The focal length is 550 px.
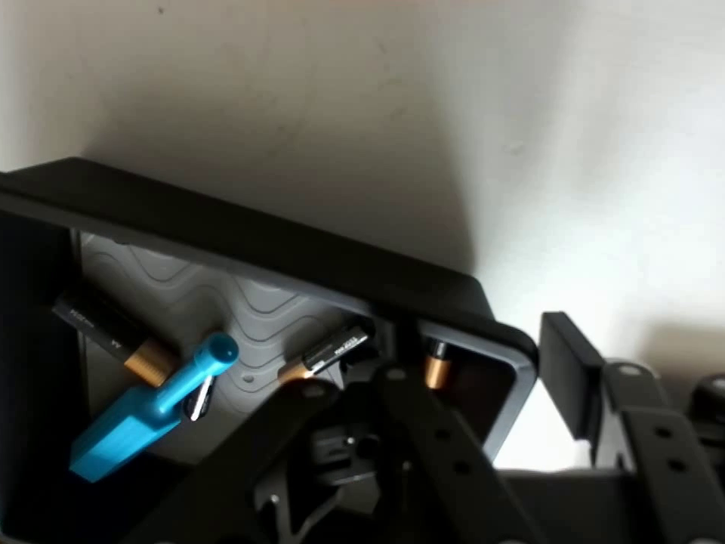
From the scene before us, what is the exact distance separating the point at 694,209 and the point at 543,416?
100 millimetres

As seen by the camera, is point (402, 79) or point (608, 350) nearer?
point (402, 79)

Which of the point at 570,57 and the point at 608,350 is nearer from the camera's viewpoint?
the point at 570,57

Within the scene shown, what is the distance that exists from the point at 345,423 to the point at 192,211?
0.285ft

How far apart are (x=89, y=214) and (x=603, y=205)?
0.148 m

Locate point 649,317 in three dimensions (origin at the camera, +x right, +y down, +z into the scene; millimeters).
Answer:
(101, 16, 191)

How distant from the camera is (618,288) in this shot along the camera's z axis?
0.187 m

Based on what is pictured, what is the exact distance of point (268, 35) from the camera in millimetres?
162

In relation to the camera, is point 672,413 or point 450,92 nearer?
point 672,413

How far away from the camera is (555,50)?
0.151 metres

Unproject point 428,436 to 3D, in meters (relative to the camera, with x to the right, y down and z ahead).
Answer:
(0.011, 0.029, 0.096)

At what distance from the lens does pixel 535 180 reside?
171 millimetres

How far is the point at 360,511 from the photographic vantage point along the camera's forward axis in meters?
0.269

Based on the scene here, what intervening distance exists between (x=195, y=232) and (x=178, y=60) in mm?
58

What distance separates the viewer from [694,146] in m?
0.158

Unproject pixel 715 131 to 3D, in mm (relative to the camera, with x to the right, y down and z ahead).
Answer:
(101, -40, 155)

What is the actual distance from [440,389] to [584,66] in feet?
0.371

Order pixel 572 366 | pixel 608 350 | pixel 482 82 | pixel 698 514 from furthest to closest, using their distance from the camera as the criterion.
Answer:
pixel 608 350 > pixel 482 82 > pixel 572 366 > pixel 698 514

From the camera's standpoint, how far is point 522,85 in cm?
15.7

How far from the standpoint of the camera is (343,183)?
0.598ft

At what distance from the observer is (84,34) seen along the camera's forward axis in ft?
0.560

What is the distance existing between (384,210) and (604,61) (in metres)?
0.078

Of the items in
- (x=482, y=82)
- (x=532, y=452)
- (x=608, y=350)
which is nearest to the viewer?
(x=482, y=82)
